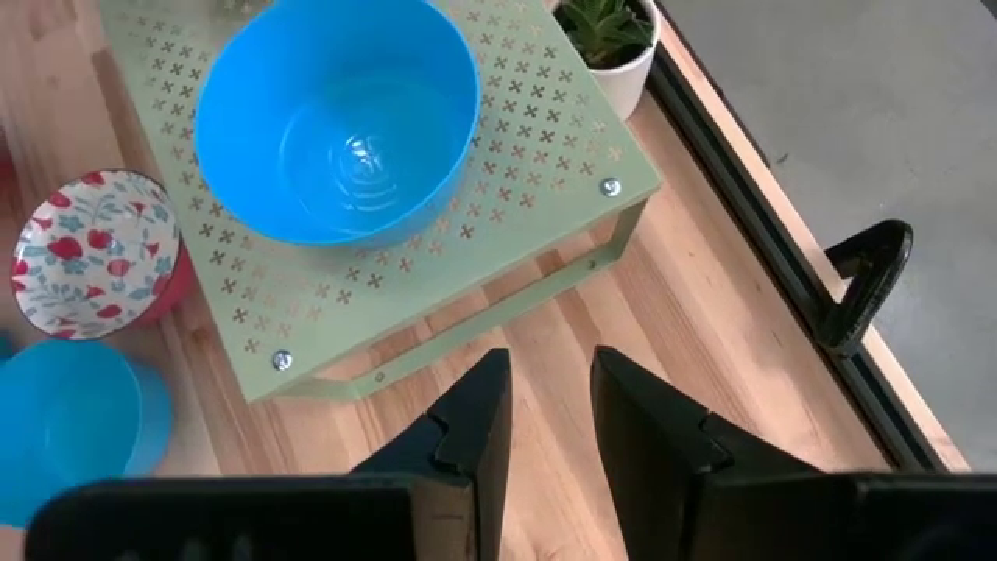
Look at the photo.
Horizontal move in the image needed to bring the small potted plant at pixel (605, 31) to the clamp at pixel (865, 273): right.
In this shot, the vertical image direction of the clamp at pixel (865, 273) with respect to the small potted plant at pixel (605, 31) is down.
